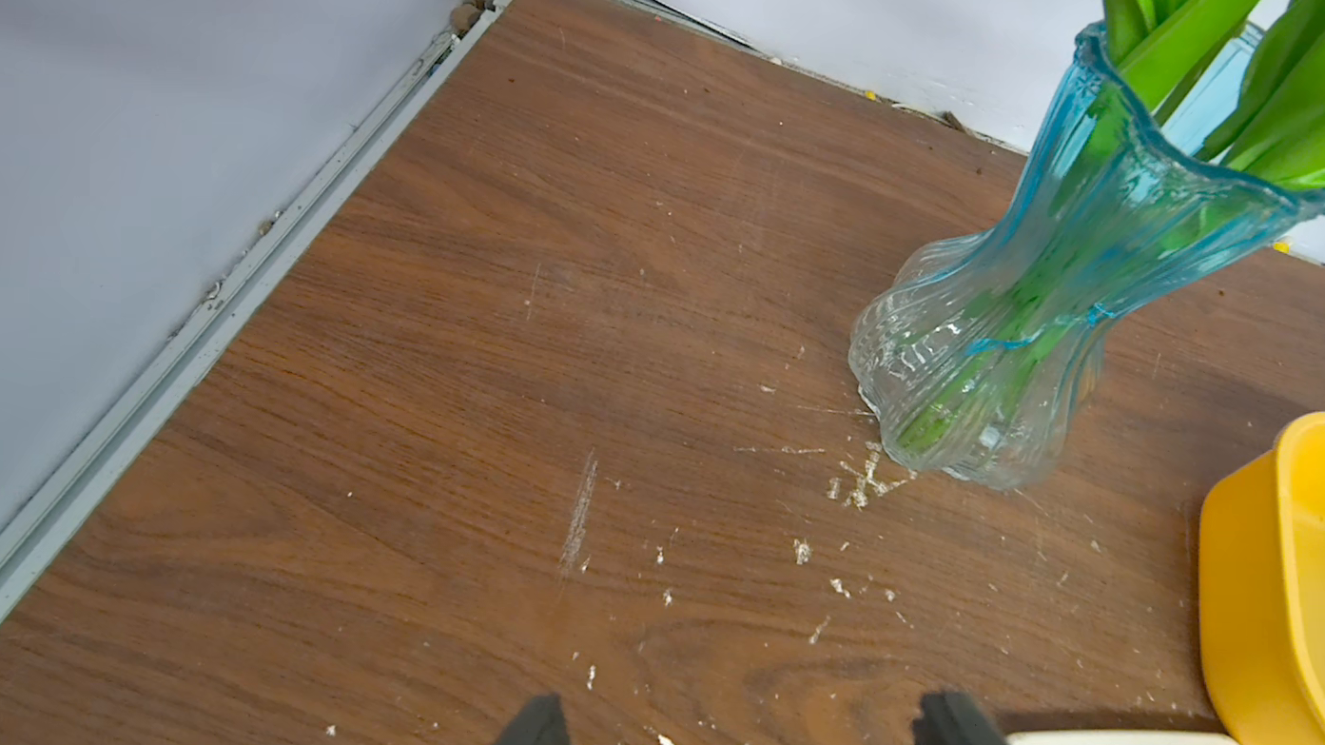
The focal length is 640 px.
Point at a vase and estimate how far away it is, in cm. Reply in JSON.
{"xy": [980, 341], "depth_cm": 26.5}
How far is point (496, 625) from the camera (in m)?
0.264
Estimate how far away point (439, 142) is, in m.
0.376
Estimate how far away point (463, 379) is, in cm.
31.1
